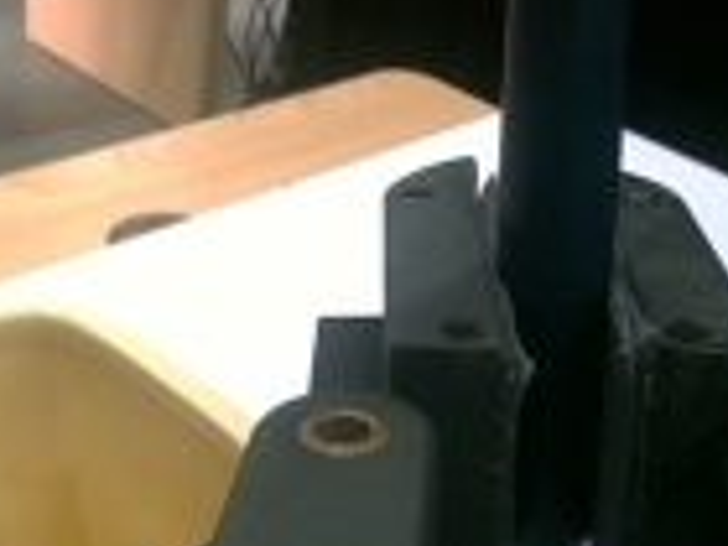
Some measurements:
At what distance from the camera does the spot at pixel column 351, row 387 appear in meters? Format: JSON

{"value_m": 0.086}

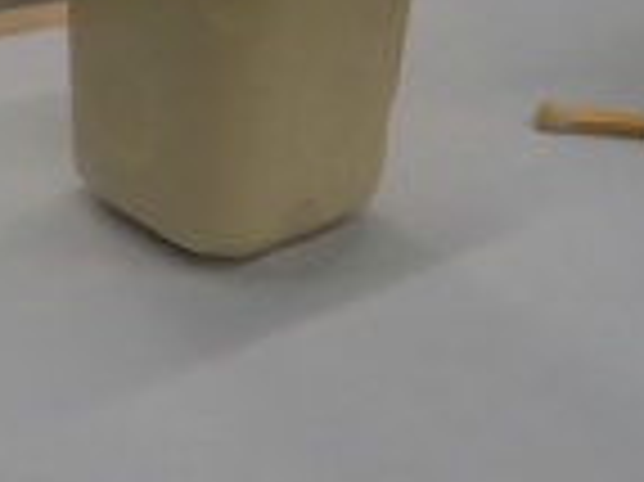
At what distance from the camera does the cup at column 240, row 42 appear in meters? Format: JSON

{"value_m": 0.259}

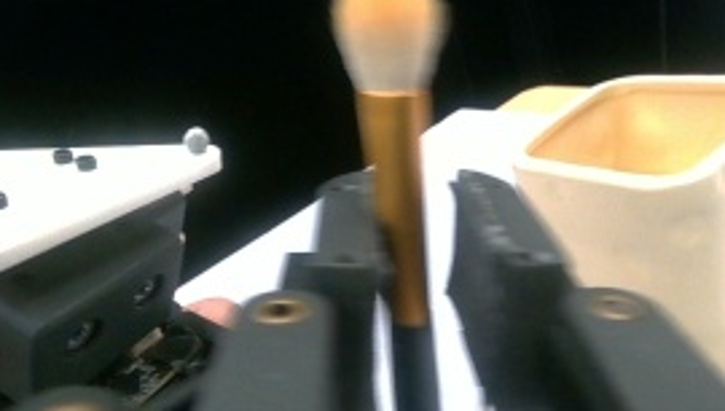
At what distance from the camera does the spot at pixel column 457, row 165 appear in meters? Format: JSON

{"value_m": 0.507}

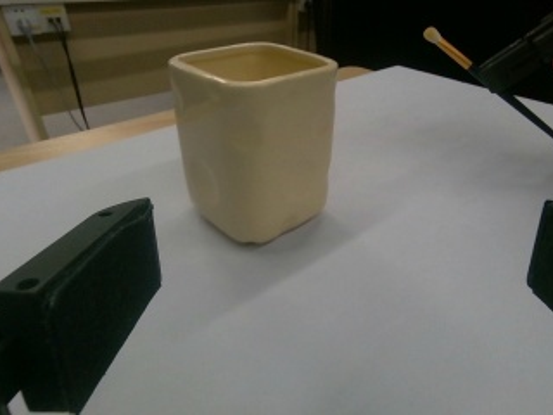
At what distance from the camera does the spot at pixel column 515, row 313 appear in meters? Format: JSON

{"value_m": 0.206}

